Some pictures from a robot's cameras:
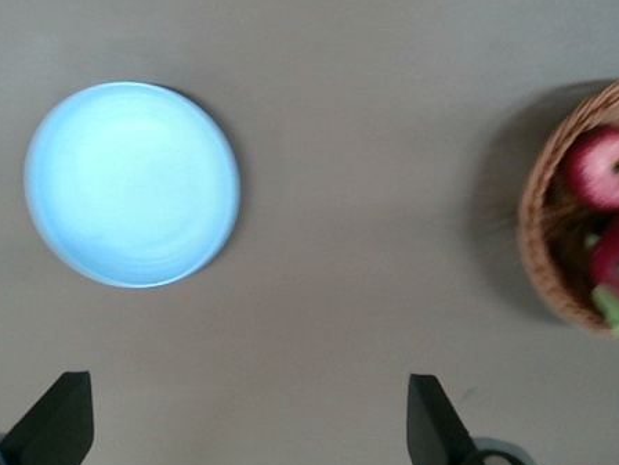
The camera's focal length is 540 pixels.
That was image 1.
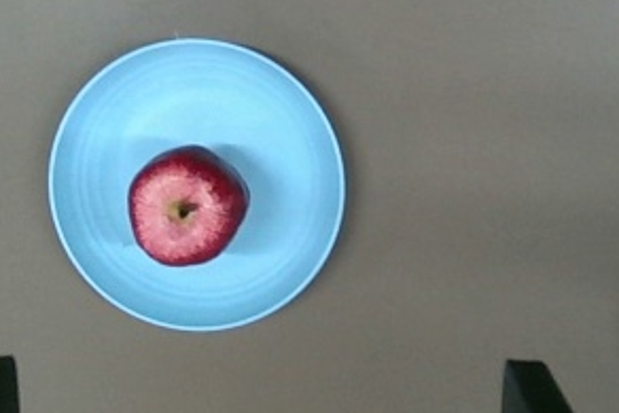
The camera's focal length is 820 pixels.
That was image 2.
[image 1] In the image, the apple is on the right.
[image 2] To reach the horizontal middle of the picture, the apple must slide right.
